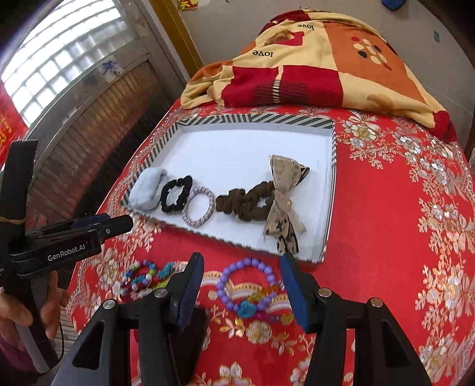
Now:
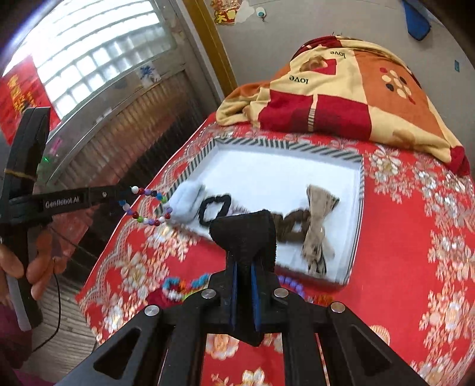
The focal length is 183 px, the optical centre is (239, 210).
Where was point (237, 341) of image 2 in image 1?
[209, 333]
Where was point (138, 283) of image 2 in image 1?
[112, 279]
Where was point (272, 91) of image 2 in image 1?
[235, 67]
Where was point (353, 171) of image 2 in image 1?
[324, 139]
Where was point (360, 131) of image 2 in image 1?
[331, 98]
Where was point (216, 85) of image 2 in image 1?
[183, 72]
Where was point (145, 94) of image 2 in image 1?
[109, 89]
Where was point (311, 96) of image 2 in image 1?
[276, 68]
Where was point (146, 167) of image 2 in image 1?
[117, 164]
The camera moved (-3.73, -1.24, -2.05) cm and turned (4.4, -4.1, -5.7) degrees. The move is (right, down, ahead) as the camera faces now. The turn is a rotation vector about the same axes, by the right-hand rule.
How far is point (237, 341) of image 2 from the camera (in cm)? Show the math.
In image 1: (209, 333)
Lens distortion: too large to triangulate
Depth ≈ 19.1 cm
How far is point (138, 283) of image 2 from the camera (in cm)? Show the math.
In image 1: (112, 279)
Lens distortion: too large to triangulate
Depth ≈ 28.2 cm
